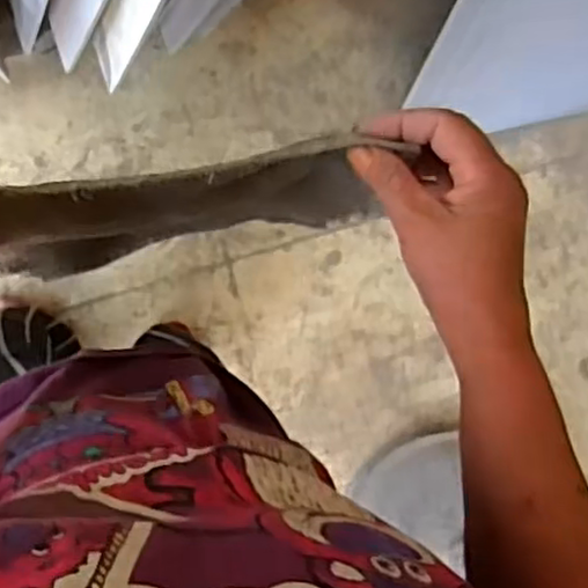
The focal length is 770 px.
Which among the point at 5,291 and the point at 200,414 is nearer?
the point at 200,414

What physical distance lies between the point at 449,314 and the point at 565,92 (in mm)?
1269

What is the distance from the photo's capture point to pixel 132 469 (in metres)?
0.316

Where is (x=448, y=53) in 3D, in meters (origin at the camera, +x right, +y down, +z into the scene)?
(0.218, -0.345, 1.120)

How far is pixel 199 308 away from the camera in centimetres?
138.7

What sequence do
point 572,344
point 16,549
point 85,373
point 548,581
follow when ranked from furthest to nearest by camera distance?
point 572,344 > point 85,373 > point 548,581 > point 16,549

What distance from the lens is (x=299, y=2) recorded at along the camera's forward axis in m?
1.407

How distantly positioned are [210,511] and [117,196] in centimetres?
21.0

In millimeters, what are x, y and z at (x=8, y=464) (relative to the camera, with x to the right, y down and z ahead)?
(-144, 86, 381)

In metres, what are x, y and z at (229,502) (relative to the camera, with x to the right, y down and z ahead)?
(-0.026, 0.082, 0.314)

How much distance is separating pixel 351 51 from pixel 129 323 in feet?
2.145

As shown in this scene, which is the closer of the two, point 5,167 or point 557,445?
point 557,445

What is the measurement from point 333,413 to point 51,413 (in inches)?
41.85

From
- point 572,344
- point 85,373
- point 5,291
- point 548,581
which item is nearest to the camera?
point 548,581

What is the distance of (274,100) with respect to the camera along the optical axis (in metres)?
1.420

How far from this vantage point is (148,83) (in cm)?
133.7

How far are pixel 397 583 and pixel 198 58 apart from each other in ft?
4.036

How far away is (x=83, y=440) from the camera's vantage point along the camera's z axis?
0.393 metres

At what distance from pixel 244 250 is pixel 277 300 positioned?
107 millimetres

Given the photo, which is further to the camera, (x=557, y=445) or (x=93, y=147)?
(x=93, y=147)

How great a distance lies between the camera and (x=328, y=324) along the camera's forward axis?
4.728 feet

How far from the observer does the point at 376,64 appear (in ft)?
4.898

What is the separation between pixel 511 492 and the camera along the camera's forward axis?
377 millimetres
